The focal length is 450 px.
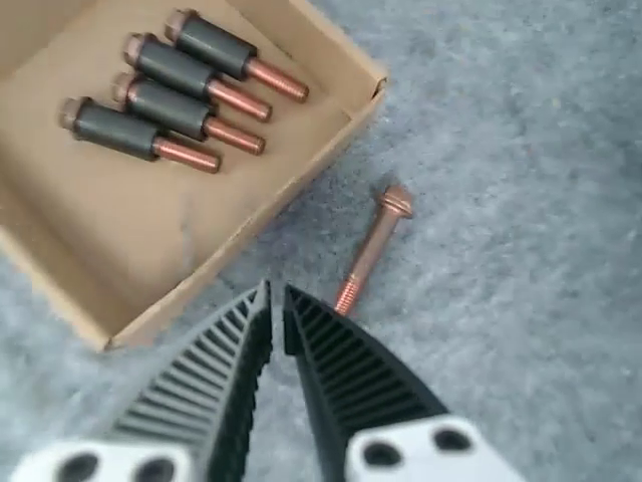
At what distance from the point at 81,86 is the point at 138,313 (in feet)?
0.397

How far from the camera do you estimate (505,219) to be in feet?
0.715

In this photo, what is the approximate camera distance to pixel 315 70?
0.223m

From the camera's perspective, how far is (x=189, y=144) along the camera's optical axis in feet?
0.722

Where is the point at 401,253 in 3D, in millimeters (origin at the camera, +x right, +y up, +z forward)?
(38, -6, 215)

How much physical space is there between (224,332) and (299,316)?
0.020m

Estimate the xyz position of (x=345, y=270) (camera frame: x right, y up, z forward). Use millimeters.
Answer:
(12, -14, 213)

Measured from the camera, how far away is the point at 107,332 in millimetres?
170

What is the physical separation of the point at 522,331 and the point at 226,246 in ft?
0.453

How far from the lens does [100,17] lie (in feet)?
0.785

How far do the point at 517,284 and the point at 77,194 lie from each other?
21.4 cm

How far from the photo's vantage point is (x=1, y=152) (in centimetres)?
22.5

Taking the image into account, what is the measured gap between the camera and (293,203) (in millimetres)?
221

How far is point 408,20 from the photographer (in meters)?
0.238

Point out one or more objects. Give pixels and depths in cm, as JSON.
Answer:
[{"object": "cardboard box", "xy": [150, 226], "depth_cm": 21.6}]
